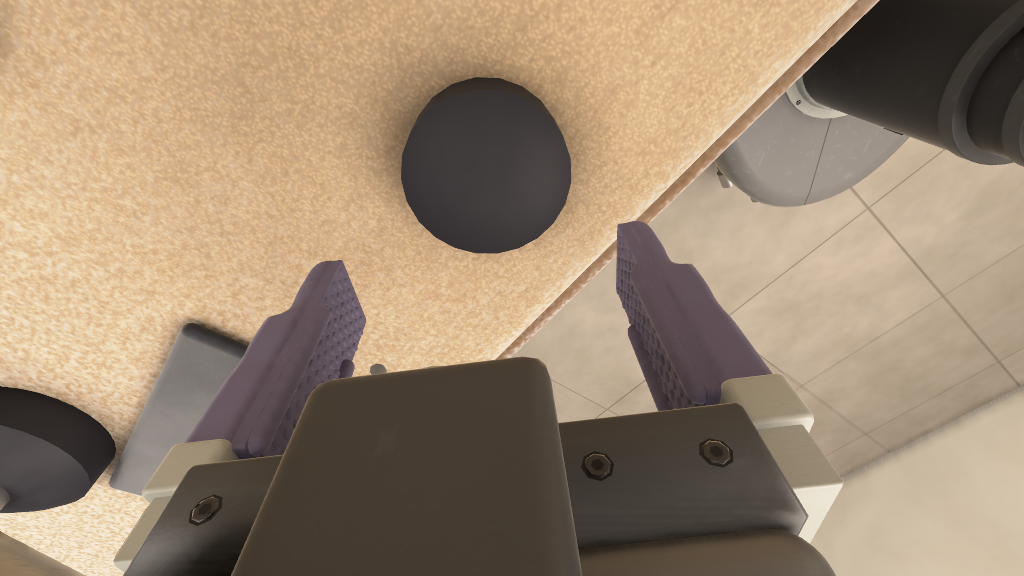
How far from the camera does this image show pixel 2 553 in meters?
0.03

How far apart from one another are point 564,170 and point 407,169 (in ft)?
0.25

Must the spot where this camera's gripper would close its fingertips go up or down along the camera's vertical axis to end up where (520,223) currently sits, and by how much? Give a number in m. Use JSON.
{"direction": "up", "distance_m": 0.028}

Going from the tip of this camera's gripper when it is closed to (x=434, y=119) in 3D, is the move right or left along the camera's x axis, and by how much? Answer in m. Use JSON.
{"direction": "left", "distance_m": 0.025}

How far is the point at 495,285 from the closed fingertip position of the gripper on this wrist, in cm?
13.1

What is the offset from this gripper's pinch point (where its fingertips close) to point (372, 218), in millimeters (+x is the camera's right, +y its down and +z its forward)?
(-72, -36, 99)

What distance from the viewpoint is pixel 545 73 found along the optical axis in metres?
0.22

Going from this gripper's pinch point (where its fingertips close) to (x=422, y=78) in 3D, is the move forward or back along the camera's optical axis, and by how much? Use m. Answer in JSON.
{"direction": "forward", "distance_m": 0.057}

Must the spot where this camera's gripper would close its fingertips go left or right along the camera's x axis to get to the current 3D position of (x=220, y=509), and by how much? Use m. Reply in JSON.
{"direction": "left", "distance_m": 0.035}

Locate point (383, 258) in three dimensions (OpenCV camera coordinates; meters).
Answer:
(-0.080, -0.018, 0.272)

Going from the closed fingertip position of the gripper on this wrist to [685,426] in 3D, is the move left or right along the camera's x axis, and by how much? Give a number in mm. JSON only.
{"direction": "right", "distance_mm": 38}

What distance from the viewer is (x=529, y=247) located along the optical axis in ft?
0.90

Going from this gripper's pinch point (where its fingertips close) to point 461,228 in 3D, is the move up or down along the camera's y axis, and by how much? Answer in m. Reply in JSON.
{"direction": "up", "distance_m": 0.025}

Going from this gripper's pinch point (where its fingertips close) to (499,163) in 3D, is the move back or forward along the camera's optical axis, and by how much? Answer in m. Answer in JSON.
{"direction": "forward", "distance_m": 0.043}

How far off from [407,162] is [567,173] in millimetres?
77

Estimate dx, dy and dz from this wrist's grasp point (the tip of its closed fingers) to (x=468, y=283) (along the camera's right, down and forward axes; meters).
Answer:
(-0.019, 0.002, 0.128)

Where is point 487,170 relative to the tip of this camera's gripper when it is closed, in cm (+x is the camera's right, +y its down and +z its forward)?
(-0.1, -5.0, 4.5)

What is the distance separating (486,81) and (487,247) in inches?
3.17

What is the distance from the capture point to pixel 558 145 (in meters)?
0.20

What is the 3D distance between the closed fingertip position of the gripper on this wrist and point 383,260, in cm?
13.6
